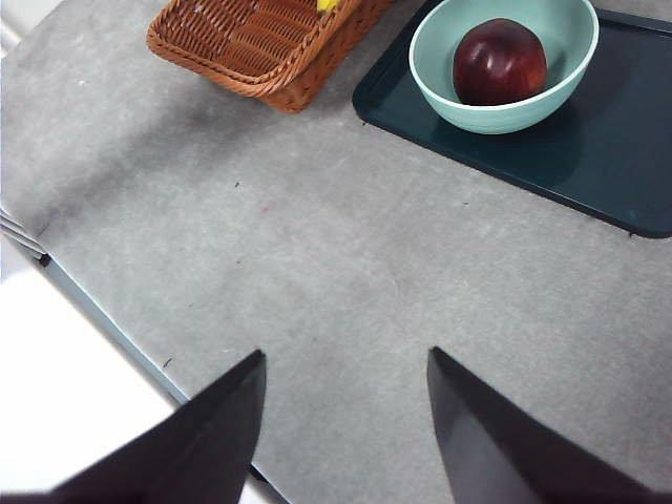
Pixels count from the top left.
At what distance from the camera does pixel (416, 89) appear?
Answer:
Looking through the camera, pixel (416, 89) is about 396 millimetres away.
Tell me how far it is between the bare grey table at pixel (316, 252) and pixel (641, 159).
Answer:
The distance separating the bare grey table at pixel (316, 252) and pixel (641, 159) is roughly 227 millimetres.
Depth reading at the bare grey table at pixel (316, 252)?
Answer:
The bare grey table at pixel (316, 252) appears at a camera distance of 356 millimetres.
Which is the more distant of pixel (641, 159) and pixel (146, 264)?
Answer:
Seen from the camera, of pixel (641, 159) and pixel (146, 264) the further one is pixel (146, 264).
depth from camera for pixel (618, 189)
Answer:
The z-distance from the camera to pixel (618, 189) is 303 millimetres.
How far do you reckon pixel (416, 89) is from pixel (146, 264)?
Answer:
The estimated distance from pixel (146, 264) to pixel (416, 89) is 272 millimetres.
Calculate the distance from pixel (407, 345) to pixel (416, 198).
Answer:
The straight-line distance between pixel (407, 345) and pixel (416, 198) is 111 millimetres.
